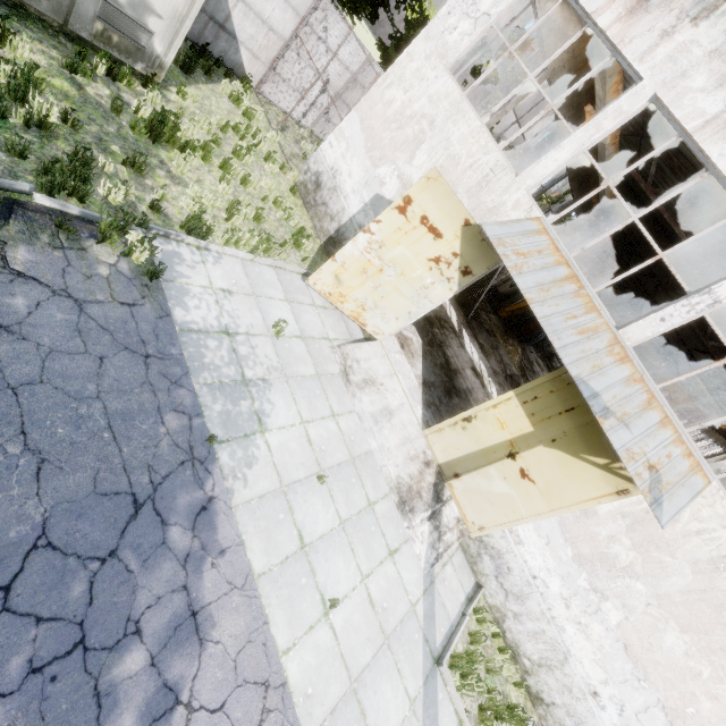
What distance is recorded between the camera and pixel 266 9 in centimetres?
1150

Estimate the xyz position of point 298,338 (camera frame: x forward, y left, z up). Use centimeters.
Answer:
(835, 147, 56)

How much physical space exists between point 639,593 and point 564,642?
2032mm

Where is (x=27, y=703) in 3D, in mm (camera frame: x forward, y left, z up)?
(3096, 2859, -2907)

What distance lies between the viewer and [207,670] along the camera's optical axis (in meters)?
4.13

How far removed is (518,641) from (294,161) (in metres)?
15.8

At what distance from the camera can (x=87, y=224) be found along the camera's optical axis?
5695 millimetres

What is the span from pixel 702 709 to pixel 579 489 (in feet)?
13.9

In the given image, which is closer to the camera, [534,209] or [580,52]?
[534,209]

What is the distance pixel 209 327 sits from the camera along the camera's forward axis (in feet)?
21.4

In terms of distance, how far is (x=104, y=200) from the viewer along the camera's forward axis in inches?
242

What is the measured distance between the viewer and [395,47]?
1620 centimetres

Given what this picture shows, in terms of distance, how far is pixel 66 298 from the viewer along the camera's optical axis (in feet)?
16.1

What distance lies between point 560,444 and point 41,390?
9006 mm

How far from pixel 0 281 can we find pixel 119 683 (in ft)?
15.4

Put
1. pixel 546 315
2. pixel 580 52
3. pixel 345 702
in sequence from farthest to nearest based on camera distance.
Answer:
pixel 580 52 → pixel 546 315 → pixel 345 702

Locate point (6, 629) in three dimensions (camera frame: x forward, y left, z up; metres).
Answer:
(3.20, 3.15, -2.35)

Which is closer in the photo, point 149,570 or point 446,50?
point 149,570

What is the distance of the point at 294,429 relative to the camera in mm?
6906

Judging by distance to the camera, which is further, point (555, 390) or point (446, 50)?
point (446, 50)

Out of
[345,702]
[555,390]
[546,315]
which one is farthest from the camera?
[555,390]

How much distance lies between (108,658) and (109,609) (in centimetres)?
42

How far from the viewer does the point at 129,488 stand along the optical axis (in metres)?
4.42
